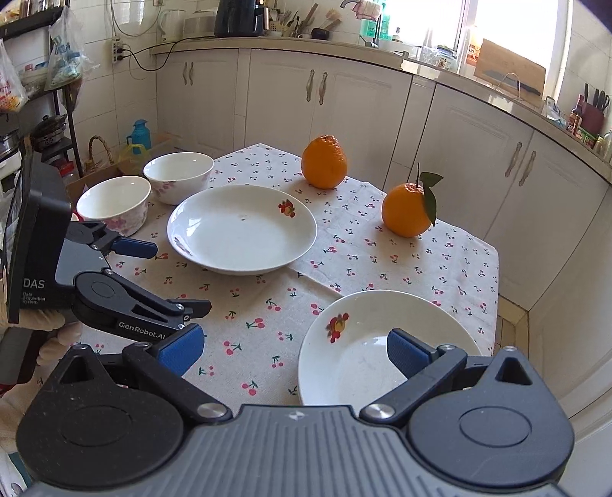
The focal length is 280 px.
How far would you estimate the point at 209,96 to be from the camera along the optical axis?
133.3 cm

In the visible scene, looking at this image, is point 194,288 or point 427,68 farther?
point 427,68

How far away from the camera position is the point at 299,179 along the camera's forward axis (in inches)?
20.12

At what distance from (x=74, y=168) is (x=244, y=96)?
38.12 inches

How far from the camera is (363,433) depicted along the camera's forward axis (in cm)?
4.9

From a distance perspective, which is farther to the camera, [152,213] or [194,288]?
[152,213]

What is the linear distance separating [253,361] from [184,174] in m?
0.336

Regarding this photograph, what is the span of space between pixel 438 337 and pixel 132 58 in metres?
2.027

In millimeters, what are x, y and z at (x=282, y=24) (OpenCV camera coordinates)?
(-83, -1404, 1248)

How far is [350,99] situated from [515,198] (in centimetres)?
73.1

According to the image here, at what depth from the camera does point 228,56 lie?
1120 mm

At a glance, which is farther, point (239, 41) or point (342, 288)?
point (239, 41)

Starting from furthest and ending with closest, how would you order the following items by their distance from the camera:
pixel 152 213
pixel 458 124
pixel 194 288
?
pixel 458 124
pixel 152 213
pixel 194 288

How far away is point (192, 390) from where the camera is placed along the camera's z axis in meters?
0.063

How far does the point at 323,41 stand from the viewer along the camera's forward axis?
84.5 cm

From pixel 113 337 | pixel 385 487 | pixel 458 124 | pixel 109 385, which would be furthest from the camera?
pixel 458 124

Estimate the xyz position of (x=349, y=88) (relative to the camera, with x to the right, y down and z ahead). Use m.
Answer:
(0.206, -0.676, 0.948)

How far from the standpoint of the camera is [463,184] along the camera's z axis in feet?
2.957

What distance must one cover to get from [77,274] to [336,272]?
0.278 metres

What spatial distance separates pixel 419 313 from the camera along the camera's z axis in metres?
0.275

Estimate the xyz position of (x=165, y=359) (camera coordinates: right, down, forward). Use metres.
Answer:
(-0.048, 0.036, 0.094)

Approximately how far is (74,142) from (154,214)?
1205mm

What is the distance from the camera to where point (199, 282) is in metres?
0.305
